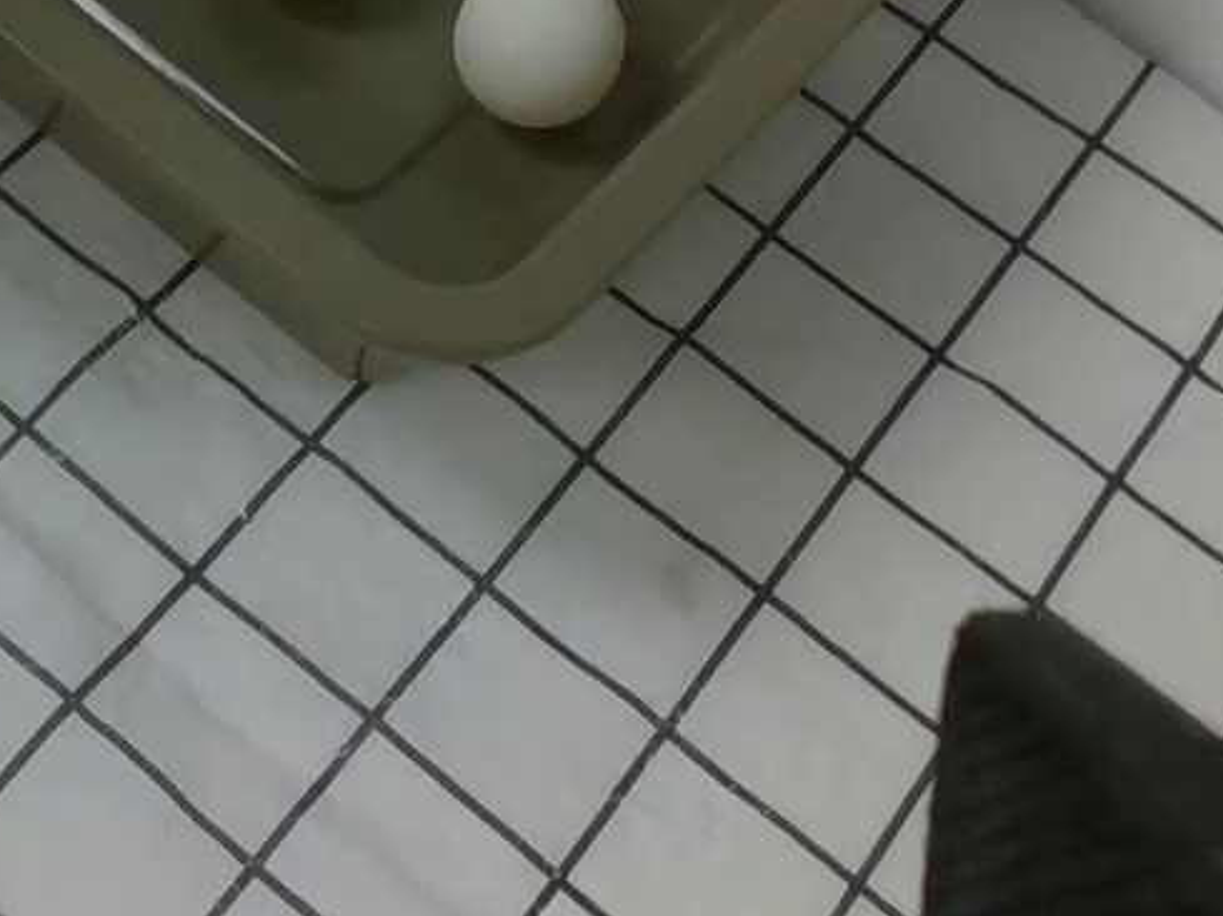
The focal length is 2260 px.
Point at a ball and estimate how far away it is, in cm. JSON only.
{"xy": [541, 26], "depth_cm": 53.0}
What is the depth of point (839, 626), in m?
0.533
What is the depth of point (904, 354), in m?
0.579
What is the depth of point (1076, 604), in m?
0.549
